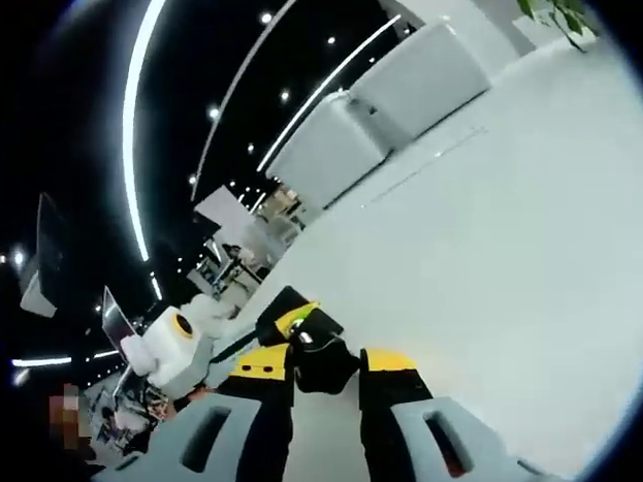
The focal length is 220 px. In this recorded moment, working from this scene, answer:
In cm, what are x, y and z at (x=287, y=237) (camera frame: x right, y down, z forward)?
(-51.0, -4.7, 323.7)

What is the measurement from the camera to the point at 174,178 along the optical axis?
3.067 m

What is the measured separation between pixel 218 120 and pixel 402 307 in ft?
11.875

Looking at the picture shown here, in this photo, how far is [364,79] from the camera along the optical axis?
0.481 m

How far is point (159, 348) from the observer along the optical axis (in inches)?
5.07

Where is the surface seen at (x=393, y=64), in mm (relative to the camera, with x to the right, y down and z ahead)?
(188, -476, 417)

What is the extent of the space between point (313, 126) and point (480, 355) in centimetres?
70.5

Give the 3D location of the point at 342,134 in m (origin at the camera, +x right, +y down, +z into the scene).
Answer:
(0.063, -0.334, 0.624)

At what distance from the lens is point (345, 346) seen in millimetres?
106

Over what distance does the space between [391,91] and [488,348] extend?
0.639 metres

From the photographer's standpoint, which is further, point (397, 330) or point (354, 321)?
point (354, 321)

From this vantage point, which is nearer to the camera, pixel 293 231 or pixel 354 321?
pixel 354 321

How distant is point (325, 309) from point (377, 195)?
0.272m

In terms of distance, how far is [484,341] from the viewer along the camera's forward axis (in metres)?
0.072

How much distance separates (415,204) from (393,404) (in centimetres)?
23.7

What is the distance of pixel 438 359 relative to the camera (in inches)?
3.40

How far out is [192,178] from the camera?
346.0 cm

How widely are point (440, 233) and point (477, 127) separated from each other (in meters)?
0.253

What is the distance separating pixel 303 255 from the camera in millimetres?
521

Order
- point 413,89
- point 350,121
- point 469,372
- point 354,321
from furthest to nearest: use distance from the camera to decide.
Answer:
point 350,121, point 413,89, point 354,321, point 469,372

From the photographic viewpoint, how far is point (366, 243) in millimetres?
280

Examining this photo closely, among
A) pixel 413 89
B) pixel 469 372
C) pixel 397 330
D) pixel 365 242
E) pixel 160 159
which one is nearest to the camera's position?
pixel 469 372

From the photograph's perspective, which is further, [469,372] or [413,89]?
[413,89]
